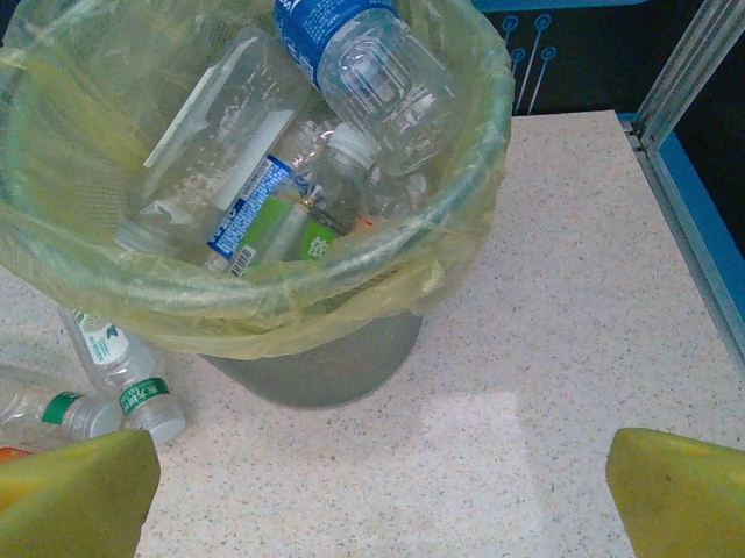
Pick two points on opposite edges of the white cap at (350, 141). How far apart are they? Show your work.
Actual span ~ 2.9 cm
Opposite edges: (334, 132), (374, 156)
Span in the image = sqrt((374 - 334)**2 + (156 - 132)**2) = 47 px
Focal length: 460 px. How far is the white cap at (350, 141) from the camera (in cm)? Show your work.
Depth = focal length * actual span / span in the image = 460 * 2.9 / 47 = 28.4 cm
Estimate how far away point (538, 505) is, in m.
0.38
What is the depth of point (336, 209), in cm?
28.7
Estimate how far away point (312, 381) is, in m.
0.32
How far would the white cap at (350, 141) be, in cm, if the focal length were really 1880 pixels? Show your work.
Depth = focal length * actual span / span in the image = 1880 * 2.9 / 47 = 116.0 cm
